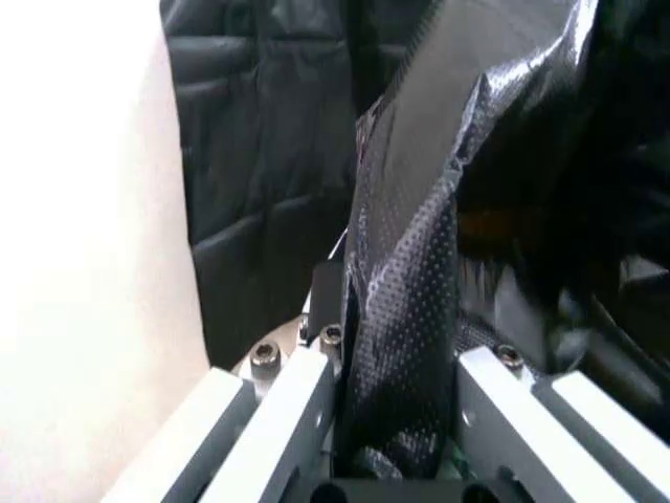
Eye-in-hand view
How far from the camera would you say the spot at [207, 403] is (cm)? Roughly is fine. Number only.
7

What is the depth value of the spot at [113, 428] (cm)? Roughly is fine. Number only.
38

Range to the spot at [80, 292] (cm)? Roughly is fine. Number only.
33

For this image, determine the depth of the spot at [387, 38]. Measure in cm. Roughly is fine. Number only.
33

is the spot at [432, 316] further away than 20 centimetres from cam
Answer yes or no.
no

